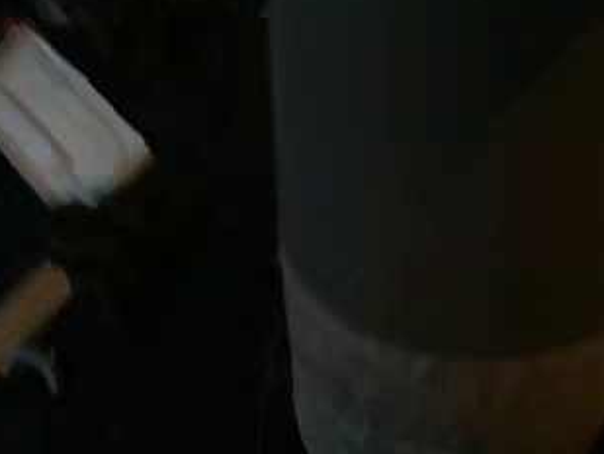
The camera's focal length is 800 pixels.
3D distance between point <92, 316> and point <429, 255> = 67 centimetres
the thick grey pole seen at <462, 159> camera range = 4 centimetres
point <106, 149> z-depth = 71 centimetres
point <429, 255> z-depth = 5 centimetres
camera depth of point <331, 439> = 6 centimetres
